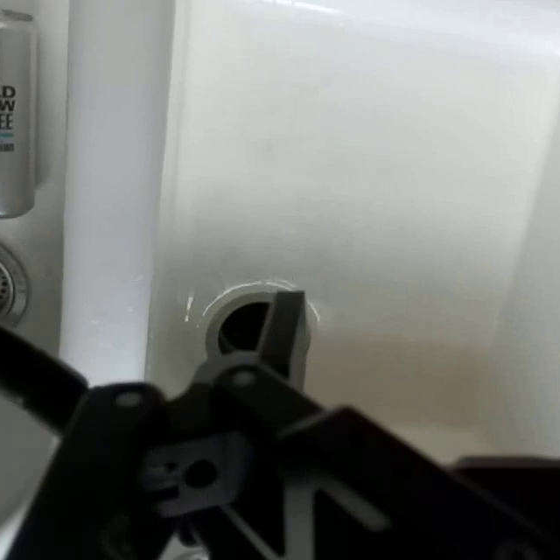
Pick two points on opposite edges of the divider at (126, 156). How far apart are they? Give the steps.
Actual span ≈ 6.0 cm
Edge pixels: (67, 155), (162, 157)
Span in the image = √((162 − 67)² + (157 − 155)²) = 95 px
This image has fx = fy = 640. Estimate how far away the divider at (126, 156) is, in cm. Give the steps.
Depth = focal length × actual span ÷ span in the image = 640 × 6.0 ÷ 95 = 40.4 cm
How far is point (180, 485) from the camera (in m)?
0.113
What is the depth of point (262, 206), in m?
0.662
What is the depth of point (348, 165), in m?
0.665
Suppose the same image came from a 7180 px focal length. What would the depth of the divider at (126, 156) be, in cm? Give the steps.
Depth = focal length × actual span ÷ span in the image = 7180 × 6.0 ÷ 95 = 453.5 cm
